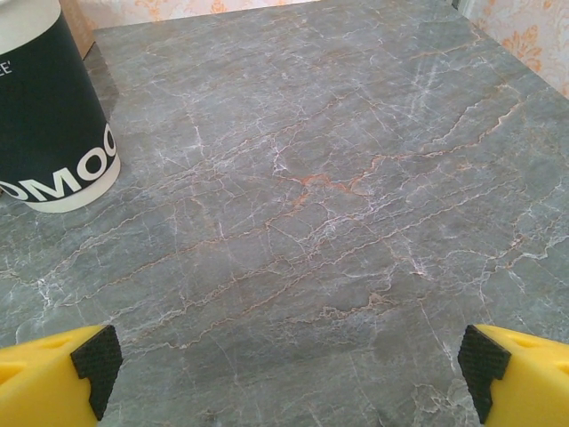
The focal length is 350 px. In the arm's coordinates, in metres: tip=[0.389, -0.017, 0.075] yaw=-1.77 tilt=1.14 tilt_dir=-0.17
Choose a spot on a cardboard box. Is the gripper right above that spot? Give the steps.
Cardboard box: at (76, 20)
Spot straight below the gripper: (297, 393)
Error right in the image ≈ -0.188 m
Error up in the image ≈ 0.291 m
Image right, in the arm's axes = (cos(yaw), sin(yaw)) = (cos(-1.77), sin(-1.77)) = (-0.198, -0.980)
Image up, in the arm's axes = (-sin(yaw), cos(yaw)) = (0.980, -0.198)
Move = error right · image right + error up · image up = -0.188 · (-0.198, -0.980) + 0.291 · (0.980, -0.198) = (0.322, 0.127) m
New position = tip + move = (0.389, -0.017) + (0.322, 0.127) = (0.711, 0.110) m
Length of the move = √(0.322² + 0.127²) = 0.346 m
Lined up (within 0.02 m)? 0.346 ≥ 0.02, so no
